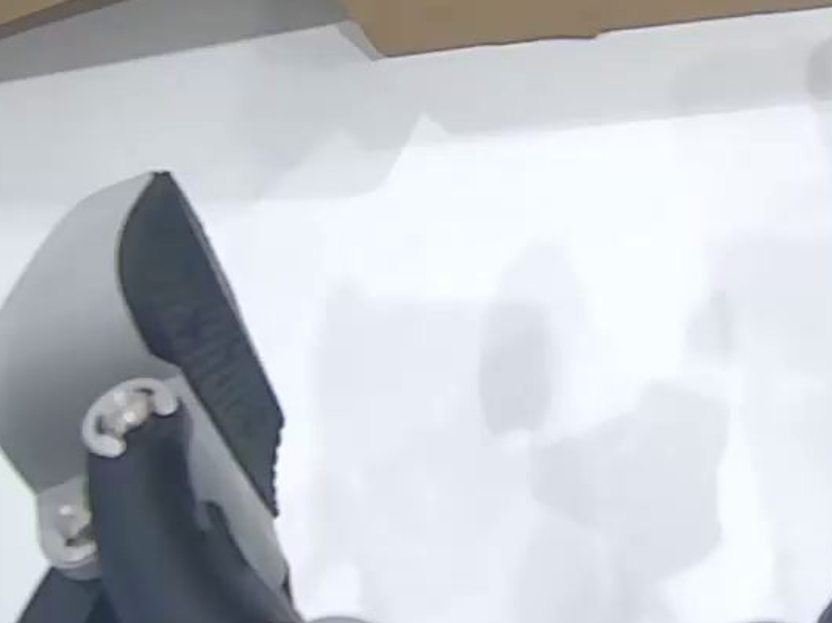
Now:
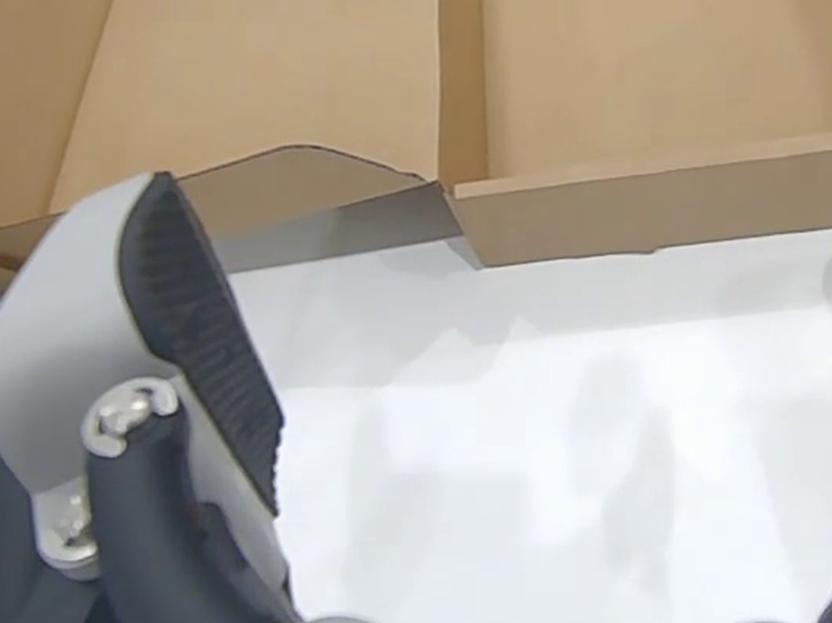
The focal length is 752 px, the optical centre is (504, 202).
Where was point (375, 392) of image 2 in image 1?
[245, 211]
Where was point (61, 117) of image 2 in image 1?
out of view
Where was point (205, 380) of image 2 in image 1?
on the gripper
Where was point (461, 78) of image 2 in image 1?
out of view
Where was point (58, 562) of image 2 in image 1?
on the gripper
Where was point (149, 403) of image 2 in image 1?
on the gripper
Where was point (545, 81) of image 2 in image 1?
out of view
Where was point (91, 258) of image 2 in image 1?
on the gripper
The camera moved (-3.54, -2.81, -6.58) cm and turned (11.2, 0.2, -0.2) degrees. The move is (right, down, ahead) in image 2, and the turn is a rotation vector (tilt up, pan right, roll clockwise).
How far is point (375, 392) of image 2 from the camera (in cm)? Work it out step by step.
In image 1: (245, 211)
Lens distortion: small
Without the rotation = (245, 211) rotated by (-11.2, -0.2, 0.2) degrees = (236, 359)
Parallax in x = 236 - 375 = -139 px
Pixels from centre = 236 - 504 = -268 px
Depth = (focal length * move right - pixels from centre * move ahead) / parallax = (752 * (-3.54) - (-268) * (-6.58)) / (-139) = (-2662.08 - 1763.44) / (-139) = -4425.52 / (-139) = 31.8 cm
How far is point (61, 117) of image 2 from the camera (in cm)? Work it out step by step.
In image 1: out of view, so can't triangulate
Estimated depth ~ 37.8 cm
